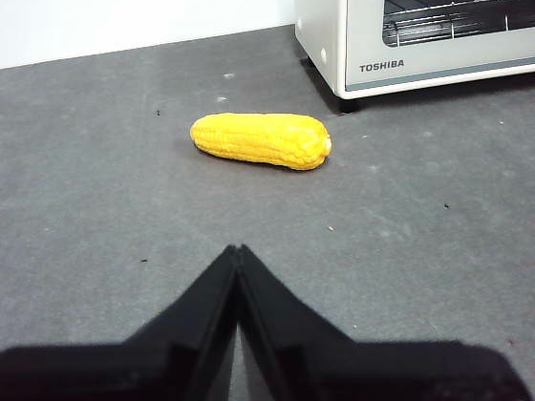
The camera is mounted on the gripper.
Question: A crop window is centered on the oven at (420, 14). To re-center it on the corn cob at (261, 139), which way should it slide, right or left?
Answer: Left

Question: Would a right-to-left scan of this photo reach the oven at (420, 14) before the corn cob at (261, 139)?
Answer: Yes

